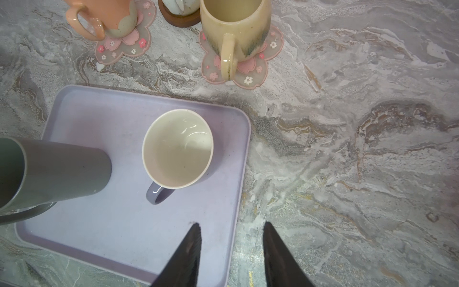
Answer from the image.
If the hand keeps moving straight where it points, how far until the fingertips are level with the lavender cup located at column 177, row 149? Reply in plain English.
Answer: Depth-wise, along the approach, the lavender cup located at column 177, row 149 lies in front of the fingers by 16.4 centimetres.
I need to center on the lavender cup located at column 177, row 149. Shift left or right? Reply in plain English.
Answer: Horizontally, the lavender cup located at column 177, row 149 is offset from the gripper to the left.
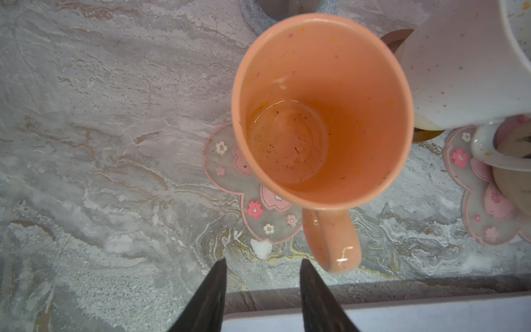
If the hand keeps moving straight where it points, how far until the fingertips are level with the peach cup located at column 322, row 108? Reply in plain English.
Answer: Depth-wise, along the approach, the peach cup located at column 322, row 108 lies in front of the fingers by 10.6 centimetres.
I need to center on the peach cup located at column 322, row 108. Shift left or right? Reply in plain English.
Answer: Horizontally, the peach cup located at column 322, row 108 is offset from the gripper to the right.
